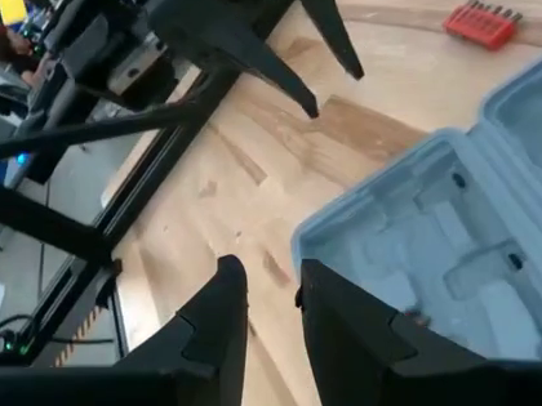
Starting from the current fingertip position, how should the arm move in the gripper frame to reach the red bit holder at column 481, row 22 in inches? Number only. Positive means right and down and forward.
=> (5.8, -2.9, 7.8)
